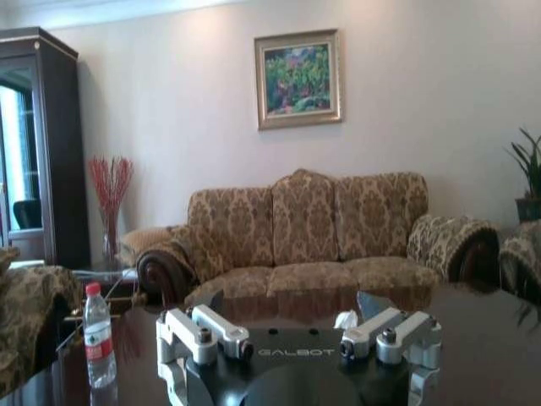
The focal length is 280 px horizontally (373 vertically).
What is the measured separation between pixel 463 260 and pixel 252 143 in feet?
6.00

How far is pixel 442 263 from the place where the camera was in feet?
5.45

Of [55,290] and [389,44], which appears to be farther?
[389,44]

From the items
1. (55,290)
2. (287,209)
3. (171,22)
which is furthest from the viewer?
(171,22)

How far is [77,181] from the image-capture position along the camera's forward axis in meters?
2.64

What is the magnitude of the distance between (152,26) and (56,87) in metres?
0.96

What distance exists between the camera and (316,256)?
2244 millimetres

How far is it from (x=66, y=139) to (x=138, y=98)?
0.70m

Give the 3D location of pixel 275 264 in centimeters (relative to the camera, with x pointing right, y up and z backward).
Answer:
(1.4, -35.9, -228.3)

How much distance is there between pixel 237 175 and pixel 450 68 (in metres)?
2.10

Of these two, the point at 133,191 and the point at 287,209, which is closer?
the point at 287,209

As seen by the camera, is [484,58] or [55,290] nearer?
[55,290]

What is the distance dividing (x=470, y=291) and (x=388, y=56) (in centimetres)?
191.5

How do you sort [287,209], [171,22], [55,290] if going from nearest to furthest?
1. [55,290]
2. [287,209]
3. [171,22]

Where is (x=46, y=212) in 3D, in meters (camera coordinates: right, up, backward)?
(-1.954, -0.040, -2.342)

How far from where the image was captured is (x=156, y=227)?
96.91 inches

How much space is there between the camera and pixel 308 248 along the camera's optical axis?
2.26 m

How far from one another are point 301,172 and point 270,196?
34.9 cm

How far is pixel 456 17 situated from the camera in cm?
249.1

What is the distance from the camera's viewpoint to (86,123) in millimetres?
2736

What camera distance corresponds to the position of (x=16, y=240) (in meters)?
2.37

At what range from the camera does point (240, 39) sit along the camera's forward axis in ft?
8.63

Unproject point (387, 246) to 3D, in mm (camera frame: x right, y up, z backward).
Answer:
(913, -239, -2189)
